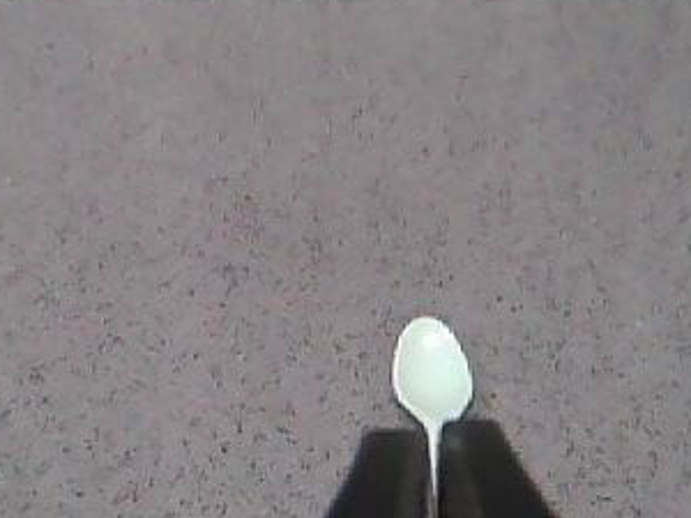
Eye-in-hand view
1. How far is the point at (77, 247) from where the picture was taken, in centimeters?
54.4 centimetres
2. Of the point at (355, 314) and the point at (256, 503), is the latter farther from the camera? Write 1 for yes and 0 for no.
0
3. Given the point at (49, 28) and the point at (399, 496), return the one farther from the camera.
the point at (49, 28)
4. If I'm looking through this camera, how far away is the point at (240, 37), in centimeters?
68.1 centimetres
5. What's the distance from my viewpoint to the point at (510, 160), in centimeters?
60.1 centimetres
